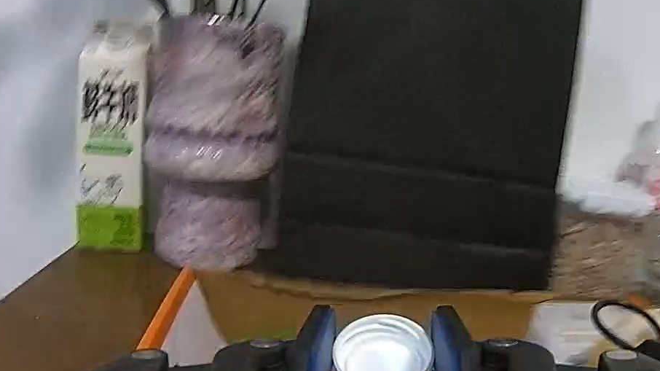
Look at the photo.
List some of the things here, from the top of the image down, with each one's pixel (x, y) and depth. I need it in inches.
- white green milk carton: [112, 88], 19.2 in
- purple marbled vase: [211, 116], 18.3 in

